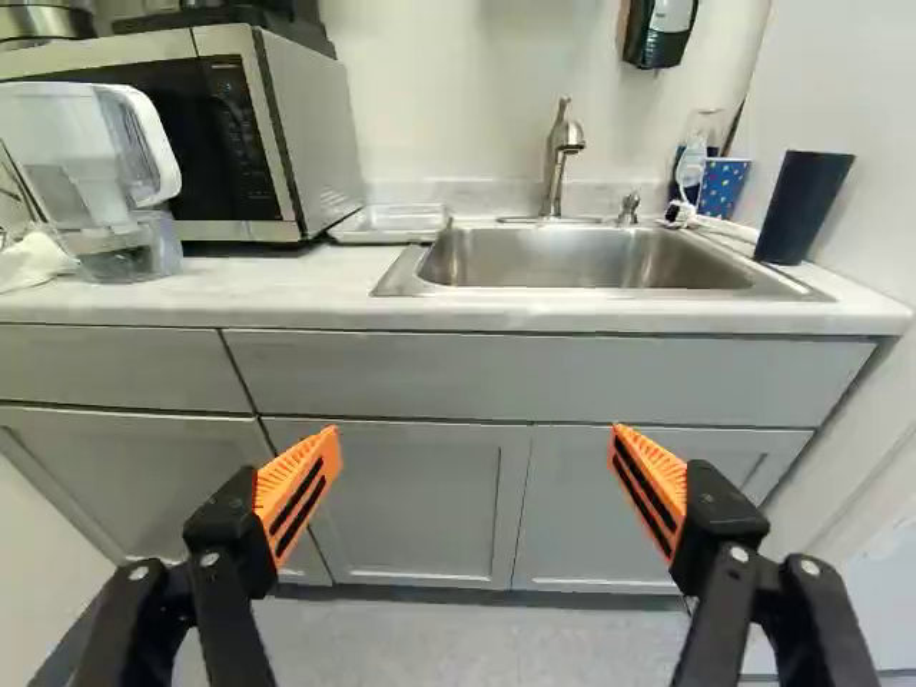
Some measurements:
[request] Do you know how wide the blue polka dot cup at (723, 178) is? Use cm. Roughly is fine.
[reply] 8
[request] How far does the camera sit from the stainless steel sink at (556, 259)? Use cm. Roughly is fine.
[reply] 86
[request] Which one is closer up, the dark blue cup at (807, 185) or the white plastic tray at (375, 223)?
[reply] dark blue cup
